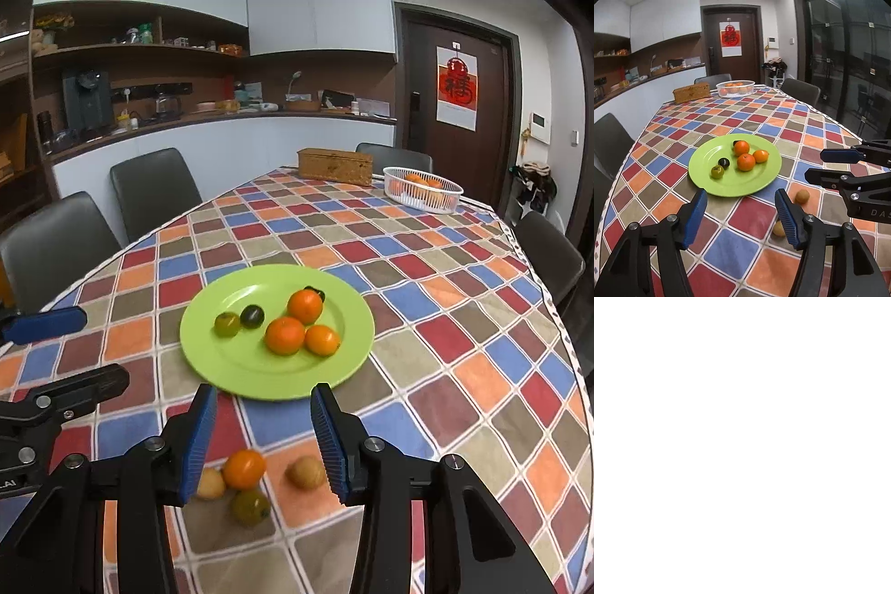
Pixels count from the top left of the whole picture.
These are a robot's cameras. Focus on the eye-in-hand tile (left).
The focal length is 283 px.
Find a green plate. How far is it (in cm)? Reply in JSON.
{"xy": [214, 366], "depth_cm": 27.3}
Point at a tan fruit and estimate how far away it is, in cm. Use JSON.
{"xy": [306, 472], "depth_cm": 18.4}
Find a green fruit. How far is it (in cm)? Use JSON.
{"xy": [226, 323], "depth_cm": 30.4}
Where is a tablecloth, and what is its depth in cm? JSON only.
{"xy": [465, 292], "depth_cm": 36.9}
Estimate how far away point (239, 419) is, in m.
0.243
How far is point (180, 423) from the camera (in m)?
0.091
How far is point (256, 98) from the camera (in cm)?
181.2
